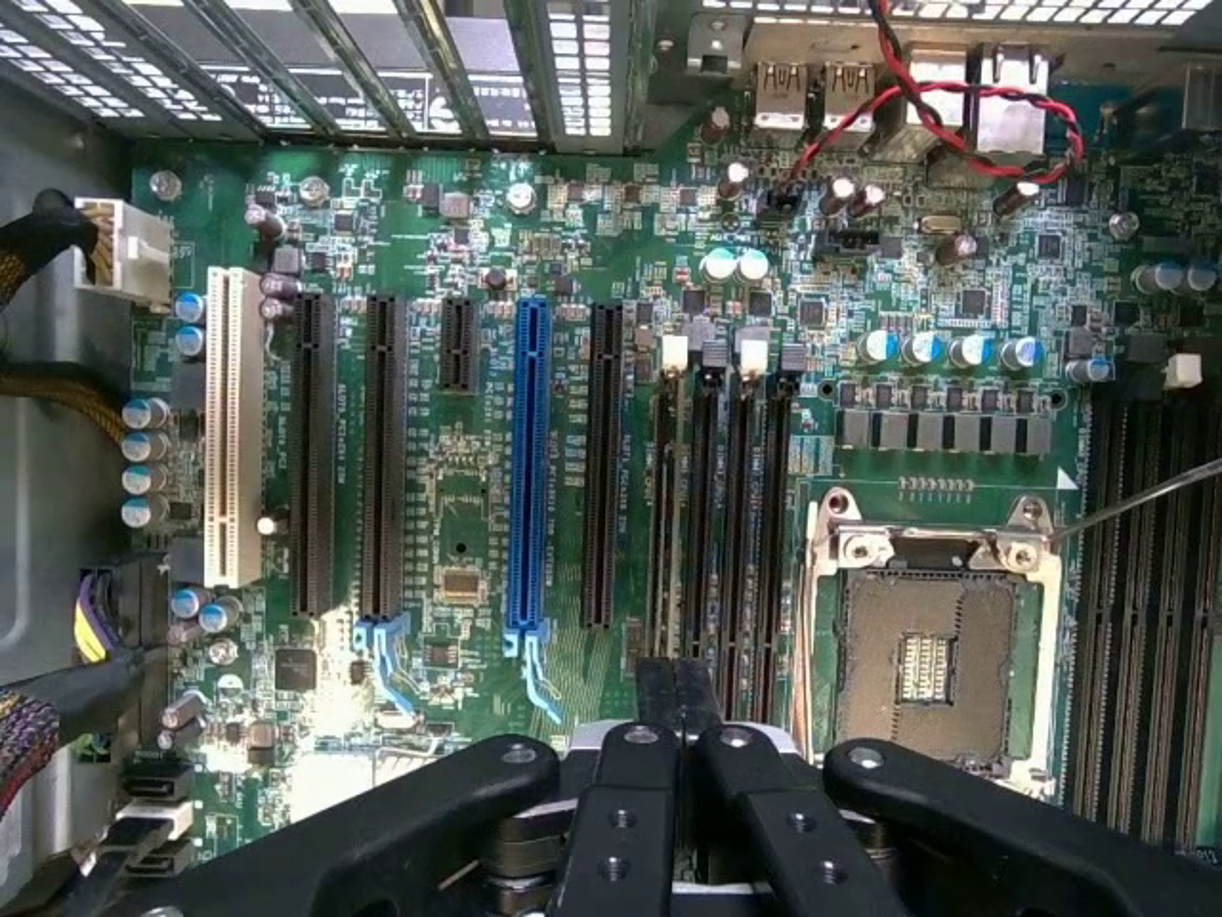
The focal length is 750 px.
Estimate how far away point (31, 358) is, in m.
0.185
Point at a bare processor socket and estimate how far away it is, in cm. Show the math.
Pixel: (930, 652)
Endpoints: (796, 636), (1052, 647)
Size in the image = √((1052 − 796)² + (647 − 636)²) = 256 px
Physical size ≈ 7.5 cm
Distance = focal length × physical size ÷ size in the image = 750 × 7.5 ÷ 256 = 22.0 cm
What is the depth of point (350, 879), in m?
0.078
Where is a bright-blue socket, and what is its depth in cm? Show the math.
Pixel: (529, 480)
Endpoints: (524, 633), (535, 297)
Size in the image = √((535 − 524)² + (633 − 297)²) = 336 px
Physical size ≈ 9.1 cm
Distance = focal length × physical size ÷ size in the image = 750 × 9.1 ÷ 336 = 20.3 cm
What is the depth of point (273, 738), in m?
0.215
